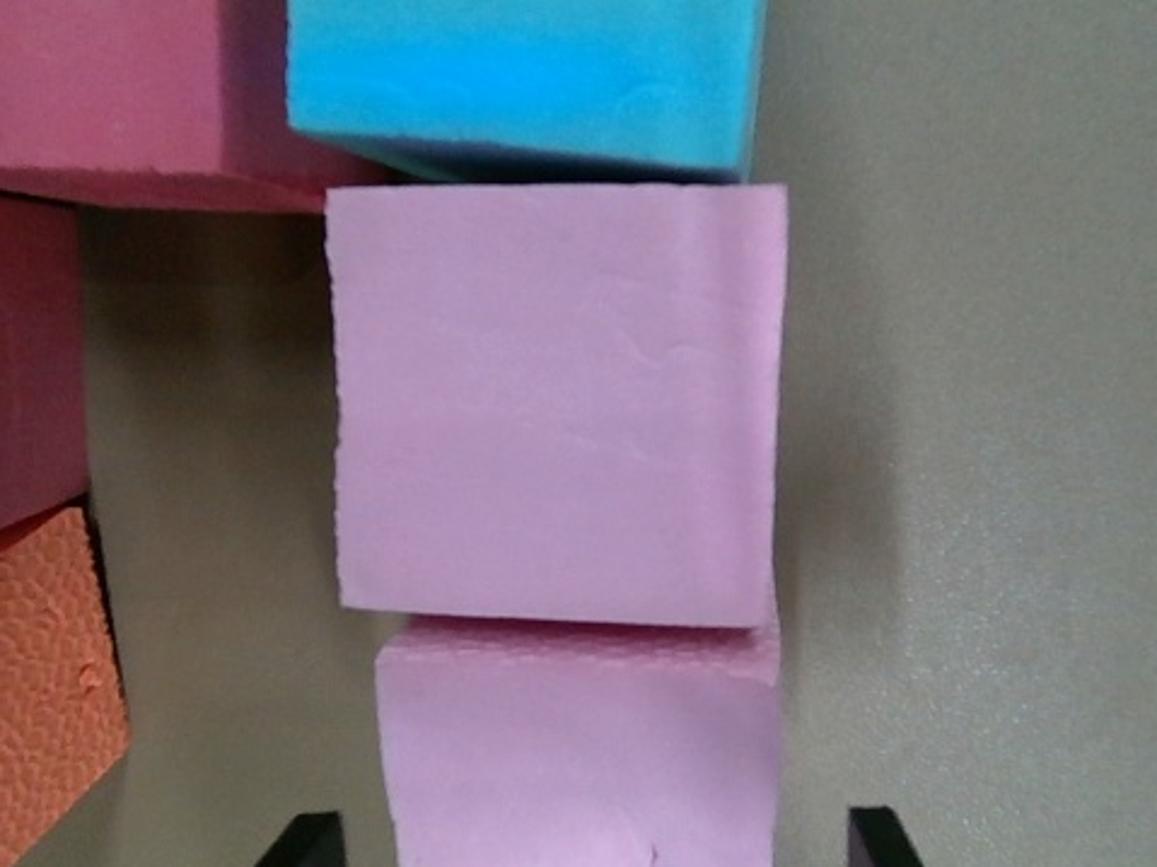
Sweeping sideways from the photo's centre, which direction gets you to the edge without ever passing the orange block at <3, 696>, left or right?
Right.
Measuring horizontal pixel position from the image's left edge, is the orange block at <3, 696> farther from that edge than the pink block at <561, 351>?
No.
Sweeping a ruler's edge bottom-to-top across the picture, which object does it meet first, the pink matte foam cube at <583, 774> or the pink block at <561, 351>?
The pink matte foam cube.
